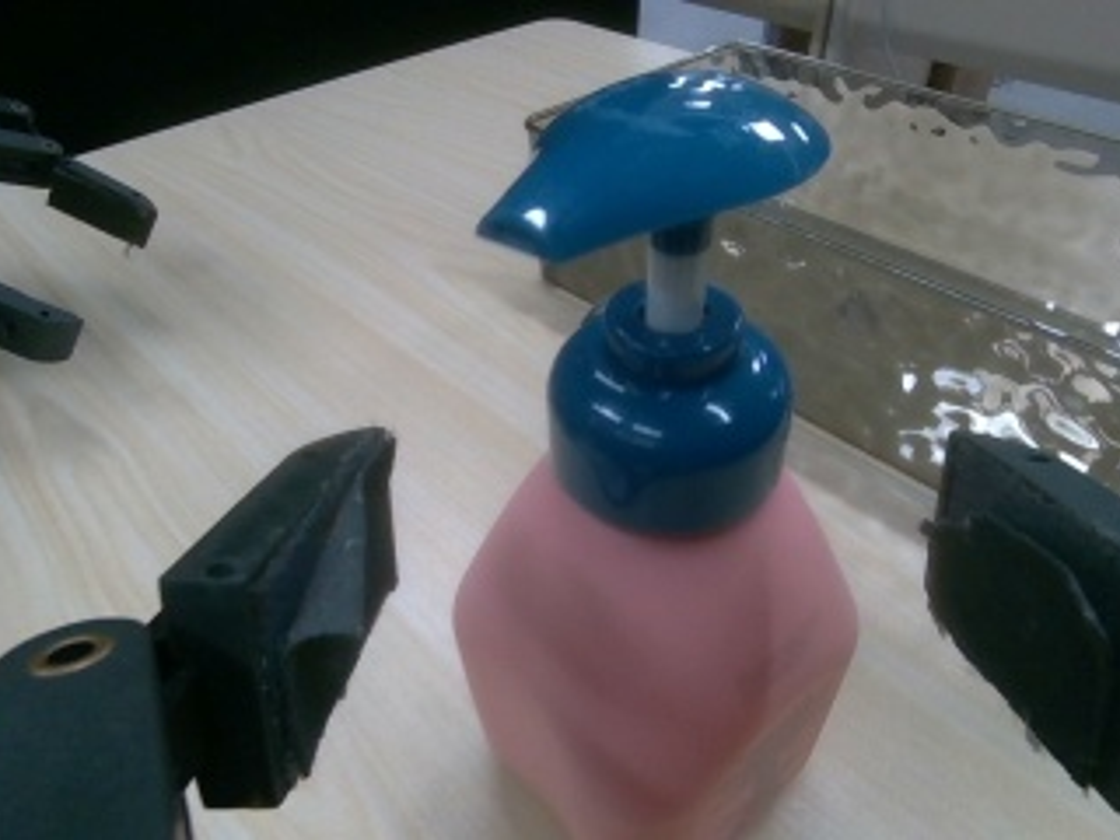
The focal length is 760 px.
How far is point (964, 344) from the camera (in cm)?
22.7
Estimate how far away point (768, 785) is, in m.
0.17
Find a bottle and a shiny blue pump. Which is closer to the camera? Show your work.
Bottle: at (656, 621), depth ≈ 11.9 cm
Shiny blue pump: at (677, 148), depth ≈ 8.1 cm
Depths: 8.1 < 11.9
Closer: shiny blue pump
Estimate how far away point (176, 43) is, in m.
0.94
